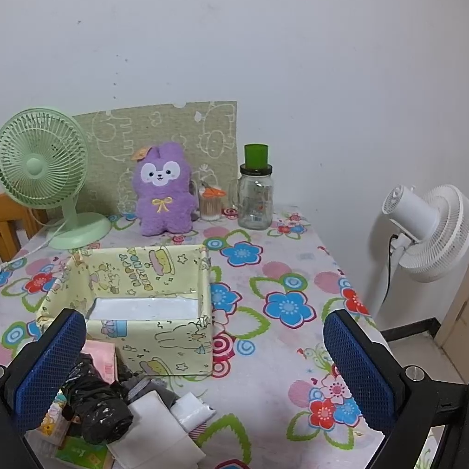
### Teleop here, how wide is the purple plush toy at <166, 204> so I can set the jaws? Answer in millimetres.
Something like 124 mm.

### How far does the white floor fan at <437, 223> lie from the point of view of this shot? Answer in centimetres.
Around 56.4 cm.

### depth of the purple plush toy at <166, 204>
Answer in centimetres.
Around 61.7 cm.

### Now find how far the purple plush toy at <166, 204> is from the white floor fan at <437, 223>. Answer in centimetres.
Around 69.4 cm, point to point.

